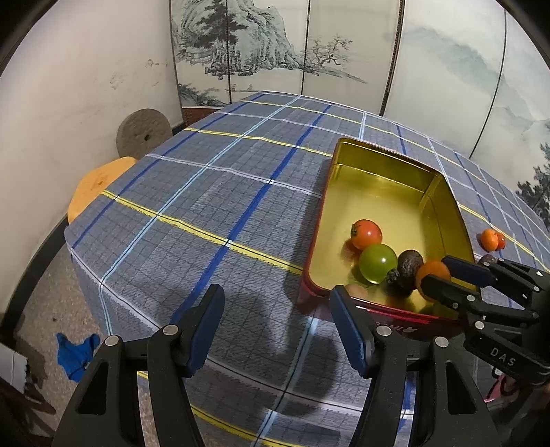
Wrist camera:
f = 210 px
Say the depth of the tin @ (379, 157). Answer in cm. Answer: 27.4 cm
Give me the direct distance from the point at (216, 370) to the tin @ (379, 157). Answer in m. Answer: 0.321 m
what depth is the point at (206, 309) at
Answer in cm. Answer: 8.7 cm
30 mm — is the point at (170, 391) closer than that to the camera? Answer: no
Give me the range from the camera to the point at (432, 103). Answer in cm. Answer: 60.5 cm
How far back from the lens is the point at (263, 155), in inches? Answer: 12.6 in
